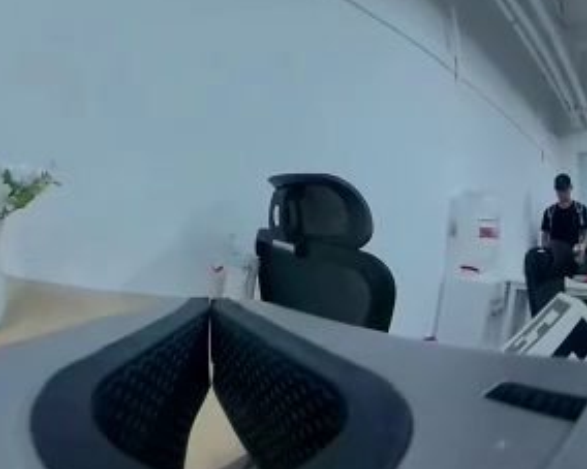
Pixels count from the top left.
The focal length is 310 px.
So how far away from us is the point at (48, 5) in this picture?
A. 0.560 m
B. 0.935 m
A
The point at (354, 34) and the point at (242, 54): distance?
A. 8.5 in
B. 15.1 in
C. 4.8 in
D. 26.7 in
D
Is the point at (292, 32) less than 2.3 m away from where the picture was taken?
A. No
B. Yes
B
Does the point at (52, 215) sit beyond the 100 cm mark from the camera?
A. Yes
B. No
B
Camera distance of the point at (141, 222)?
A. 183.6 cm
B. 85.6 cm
B
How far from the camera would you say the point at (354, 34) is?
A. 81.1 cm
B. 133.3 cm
B
